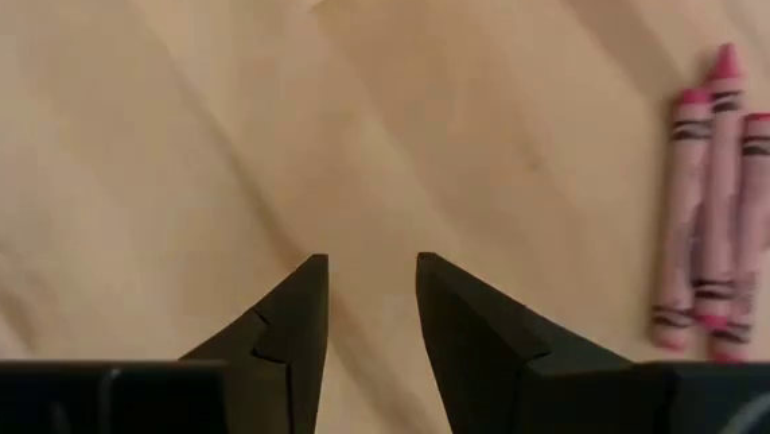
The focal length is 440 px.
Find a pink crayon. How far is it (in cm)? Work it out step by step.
Location: (714, 281)
Endpoints: (711, 329), (725, 45)
Size in pixels = √((725 - 711)² + (329 - 45)²) = 284 px
Real size ≈ 9.2 cm
Depth = focal length × real size / size in pixels = 440 × 9.2 / 284 = 14.3 cm
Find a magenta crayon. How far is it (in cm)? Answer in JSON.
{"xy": [730, 340], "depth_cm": 14.0}
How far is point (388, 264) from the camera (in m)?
0.14
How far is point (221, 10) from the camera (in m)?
0.14
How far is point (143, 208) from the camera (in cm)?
14.0
